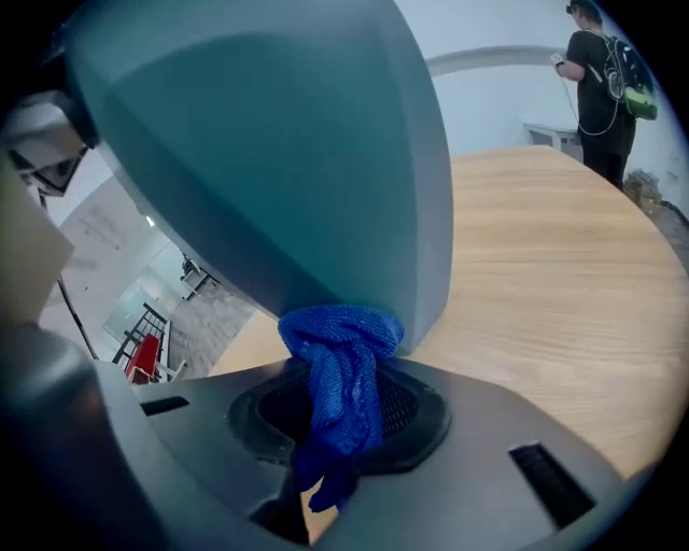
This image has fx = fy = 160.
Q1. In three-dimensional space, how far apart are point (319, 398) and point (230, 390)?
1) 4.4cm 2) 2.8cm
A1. 1) 4.4cm

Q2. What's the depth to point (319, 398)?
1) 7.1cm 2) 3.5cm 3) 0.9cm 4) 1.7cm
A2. 1) 7.1cm

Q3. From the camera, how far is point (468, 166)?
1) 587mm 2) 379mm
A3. 2) 379mm

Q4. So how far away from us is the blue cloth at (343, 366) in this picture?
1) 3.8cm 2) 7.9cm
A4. 2) 7.9cm

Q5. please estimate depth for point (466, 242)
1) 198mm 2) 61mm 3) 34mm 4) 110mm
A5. 1) 198mm

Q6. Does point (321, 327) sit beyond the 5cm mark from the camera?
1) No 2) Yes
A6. 2) Yes

